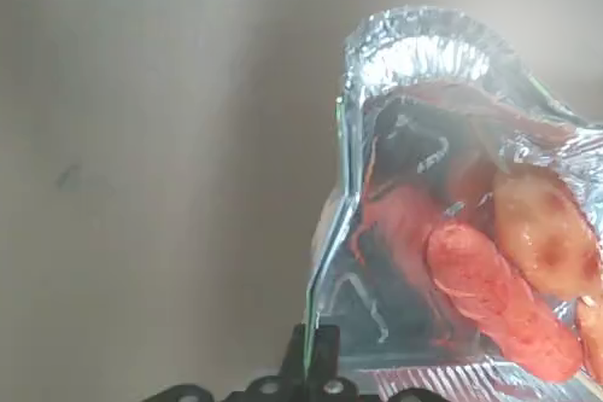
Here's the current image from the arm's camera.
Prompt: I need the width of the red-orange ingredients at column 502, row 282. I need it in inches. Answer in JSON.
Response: {"answer_in": 0.9}

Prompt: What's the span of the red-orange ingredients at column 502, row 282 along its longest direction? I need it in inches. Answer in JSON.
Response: {"answer_in": 2.8}

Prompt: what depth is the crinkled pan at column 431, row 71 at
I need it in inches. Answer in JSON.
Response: {"answer_in": 5.8}

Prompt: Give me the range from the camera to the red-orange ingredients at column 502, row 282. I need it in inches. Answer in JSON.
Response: {"answer_in": 6.4}

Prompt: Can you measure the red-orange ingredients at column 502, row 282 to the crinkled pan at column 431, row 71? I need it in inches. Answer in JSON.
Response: {"answer_in": 3.0}

